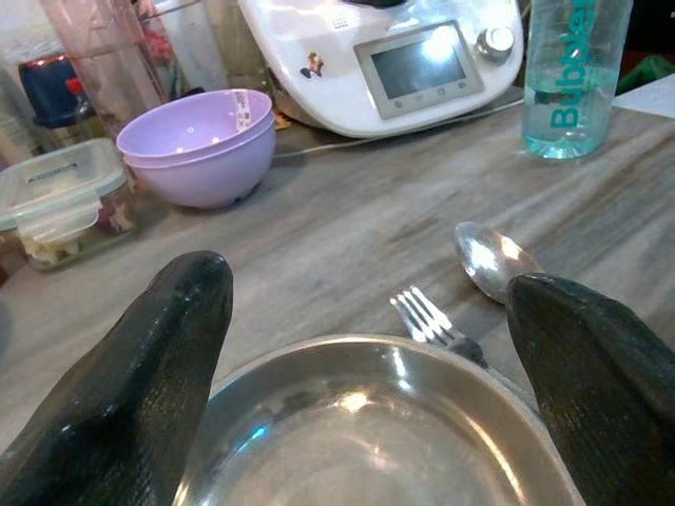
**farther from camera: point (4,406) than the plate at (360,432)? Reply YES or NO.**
YES

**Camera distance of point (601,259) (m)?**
~0.259 meters

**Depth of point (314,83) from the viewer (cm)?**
~42.3 centimeters

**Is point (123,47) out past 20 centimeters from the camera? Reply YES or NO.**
YES

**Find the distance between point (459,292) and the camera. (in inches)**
~10.2 inches

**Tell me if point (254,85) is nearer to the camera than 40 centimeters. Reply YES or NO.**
NO

